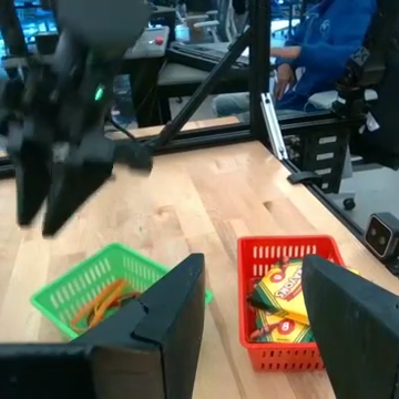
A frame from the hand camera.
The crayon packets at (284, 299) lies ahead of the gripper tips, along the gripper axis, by 20.9 cm.
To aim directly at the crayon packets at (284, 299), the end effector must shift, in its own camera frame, down.
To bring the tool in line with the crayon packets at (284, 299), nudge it right.
